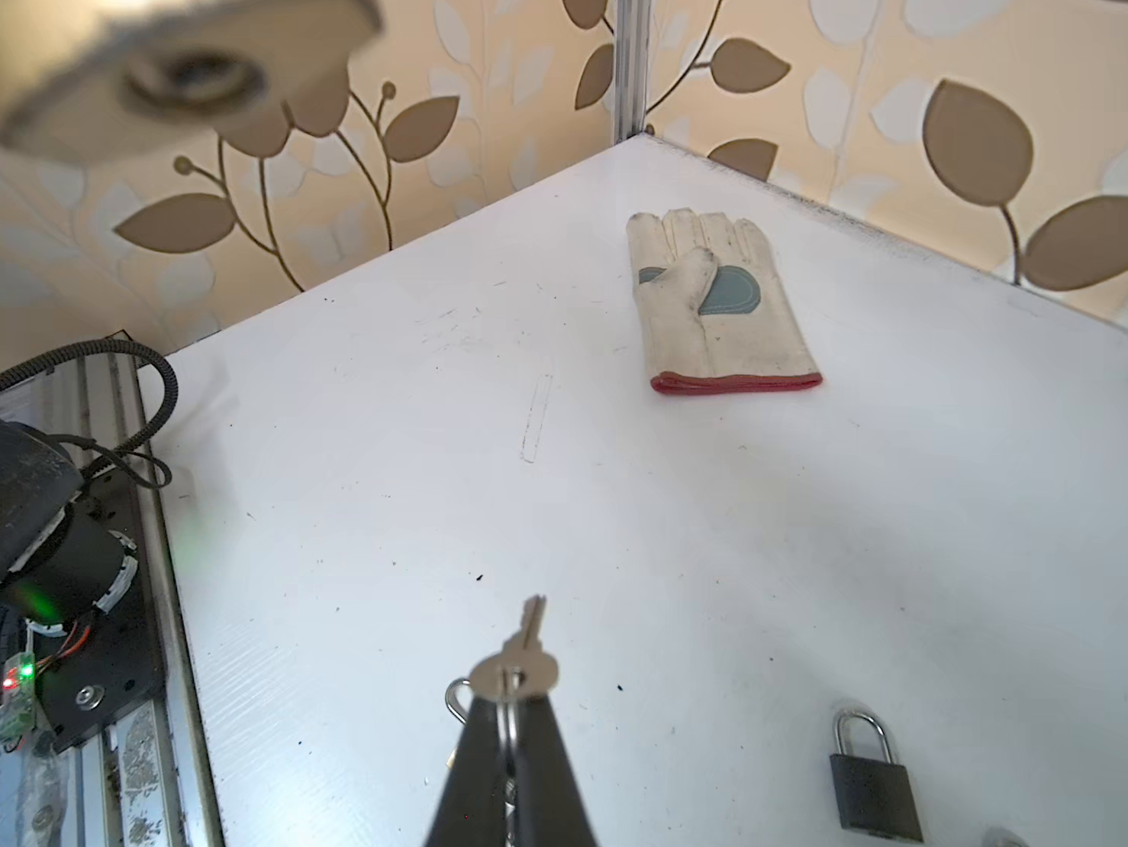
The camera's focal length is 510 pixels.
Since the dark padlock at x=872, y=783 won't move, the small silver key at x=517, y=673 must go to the right in the image to meet it.
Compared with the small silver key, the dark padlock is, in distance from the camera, farther.
